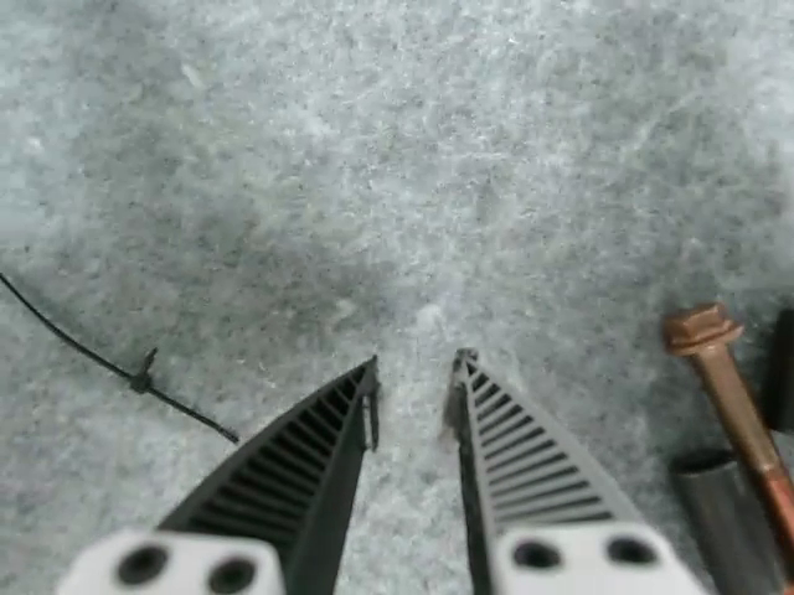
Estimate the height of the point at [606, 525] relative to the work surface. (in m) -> approximately 0.081 meters
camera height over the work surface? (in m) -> approximately 0.164 meters
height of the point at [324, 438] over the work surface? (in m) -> approximately 0.050 meters
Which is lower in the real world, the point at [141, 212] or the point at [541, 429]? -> the point at [141, 212]
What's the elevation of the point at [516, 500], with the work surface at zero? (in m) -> approximately 0.073 meters
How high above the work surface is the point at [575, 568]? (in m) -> approximately 0.089 meters
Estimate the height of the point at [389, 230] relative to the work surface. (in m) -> approximately 0.000 meters
